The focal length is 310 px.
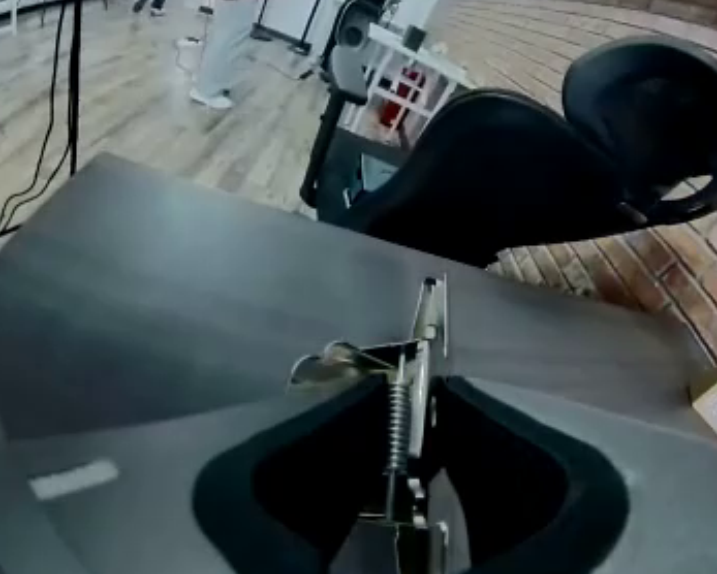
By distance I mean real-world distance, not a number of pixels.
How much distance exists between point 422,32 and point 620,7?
95.9 centimetres

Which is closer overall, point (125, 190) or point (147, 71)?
point (125, 190)

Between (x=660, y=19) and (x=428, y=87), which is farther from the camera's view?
(x=428, y=87)

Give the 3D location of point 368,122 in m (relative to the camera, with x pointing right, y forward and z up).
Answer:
(0.047, 2.132, 1.218)

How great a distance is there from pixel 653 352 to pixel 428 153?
369mm

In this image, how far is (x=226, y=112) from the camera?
153.3 cm

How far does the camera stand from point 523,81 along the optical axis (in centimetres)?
92.1

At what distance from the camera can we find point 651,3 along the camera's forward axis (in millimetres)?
379

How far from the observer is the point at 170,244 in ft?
0.555

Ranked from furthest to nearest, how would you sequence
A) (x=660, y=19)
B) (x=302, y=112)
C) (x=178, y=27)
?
1. (x=178, y=27)
2. (x=302, y=112)
3. (x=660, y=19)

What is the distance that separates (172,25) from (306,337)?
3.404 m

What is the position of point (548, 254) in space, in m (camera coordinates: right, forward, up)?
(0.507, 0.740, 0.072)

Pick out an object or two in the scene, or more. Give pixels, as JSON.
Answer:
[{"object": "metal clip", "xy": [420, 329]}]

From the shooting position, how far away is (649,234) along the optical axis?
0.461m

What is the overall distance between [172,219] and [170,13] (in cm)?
371.0

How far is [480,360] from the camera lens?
19.7 cm

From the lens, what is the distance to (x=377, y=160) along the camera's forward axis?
827mm

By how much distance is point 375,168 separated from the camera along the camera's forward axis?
0.796 metres
